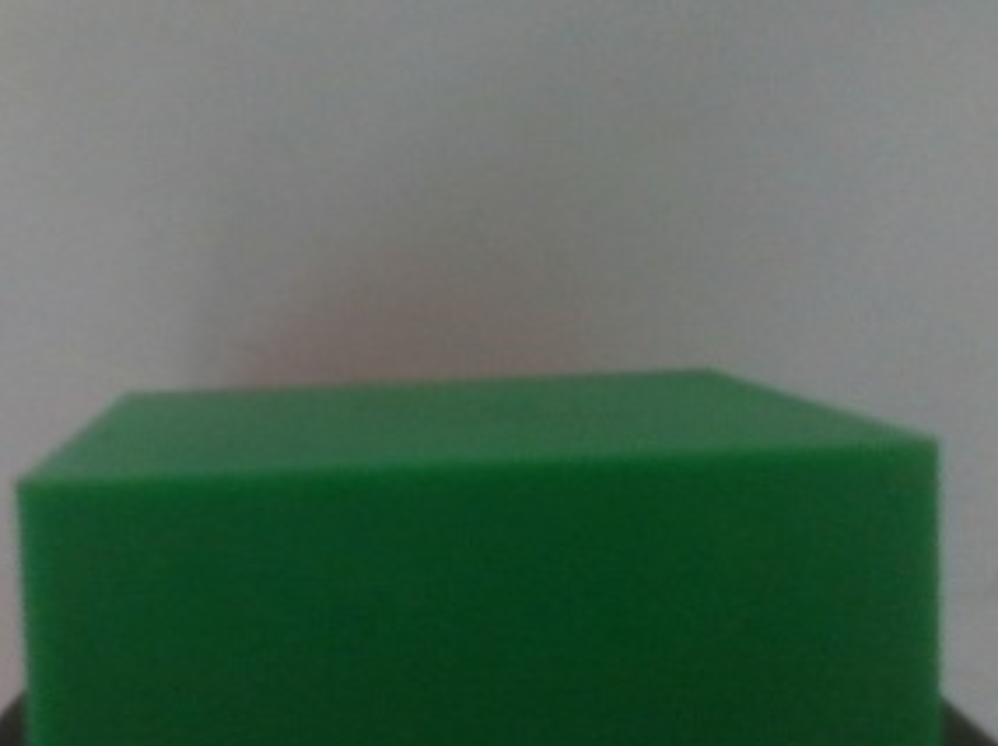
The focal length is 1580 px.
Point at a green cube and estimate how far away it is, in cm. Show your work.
Location: (481, 681)
Edge pixels: (26, 696), (936, 696)
Span in pixels = 936 - 26 = 910 px
Actual span: about 6.0 cm
Distance from the camera = focal length * actual span / span in pixels = 1580 * 6.0 / 910 = 10.4 cm
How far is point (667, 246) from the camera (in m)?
0.191
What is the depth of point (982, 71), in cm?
19.3
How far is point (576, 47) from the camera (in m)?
0.190
